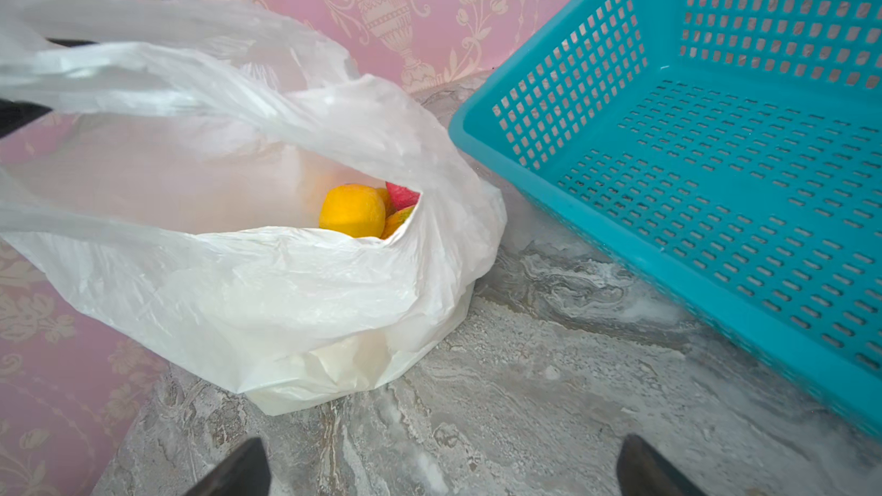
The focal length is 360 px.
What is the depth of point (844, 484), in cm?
17.9
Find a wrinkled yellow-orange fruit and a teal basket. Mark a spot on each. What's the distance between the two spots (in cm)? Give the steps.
Wrinkled yellow-orange fruit: pixel (352, 214), depth ~ 32.4 cm
Teal basket: pixel (718, 115), depth ~ 31.4 cm
Difference in the image plane ~ 32.9 cm
Depth difference = 32.4 - 31.4 = 1.0 cm
Distance = sqrt(difference in the image plane**2 + depth difference**2) = sqrt(32.9**2 + 1.0**2) = 32.9 cm
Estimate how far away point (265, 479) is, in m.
0.095
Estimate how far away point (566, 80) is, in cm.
33.9
